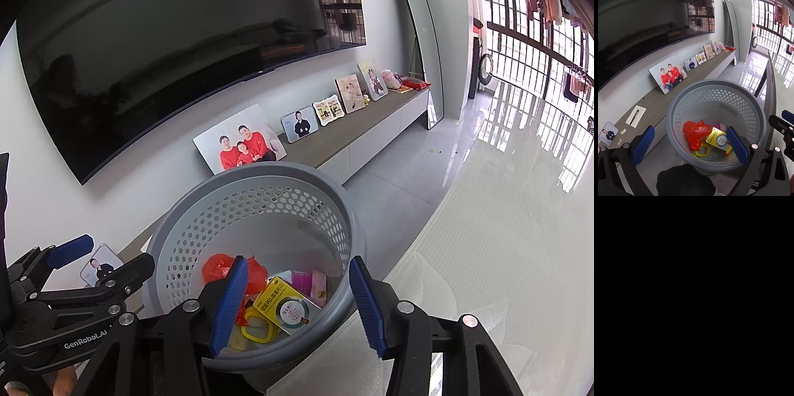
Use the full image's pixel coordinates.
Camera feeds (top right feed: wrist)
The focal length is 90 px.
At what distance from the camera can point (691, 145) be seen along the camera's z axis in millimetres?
290

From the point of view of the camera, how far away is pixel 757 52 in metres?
2.66

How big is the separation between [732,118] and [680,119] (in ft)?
0.69

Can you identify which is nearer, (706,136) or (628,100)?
(706,136)

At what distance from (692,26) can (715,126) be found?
2.898ft

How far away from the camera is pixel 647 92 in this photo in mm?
740

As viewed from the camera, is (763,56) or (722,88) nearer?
(722,88)

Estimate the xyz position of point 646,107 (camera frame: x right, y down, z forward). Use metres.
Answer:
(-0.383, 0.074, 0.634)

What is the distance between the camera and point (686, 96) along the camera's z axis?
0.28 m

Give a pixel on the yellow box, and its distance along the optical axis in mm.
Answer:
(718, 140), 317 mm

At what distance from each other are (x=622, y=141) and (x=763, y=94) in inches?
74.28

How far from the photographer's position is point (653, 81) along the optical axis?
74.4 centimetres

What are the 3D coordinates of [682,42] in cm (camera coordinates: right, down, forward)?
(-12.9, -56.6, 80.4)

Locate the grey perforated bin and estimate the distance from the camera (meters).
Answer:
(714,96), 0.337 meters

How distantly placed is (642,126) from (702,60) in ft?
3.11

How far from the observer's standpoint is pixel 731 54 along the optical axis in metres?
1.37

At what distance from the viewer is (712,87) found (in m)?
0.31

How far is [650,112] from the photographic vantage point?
605mm

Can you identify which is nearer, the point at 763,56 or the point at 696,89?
the point at 696,89
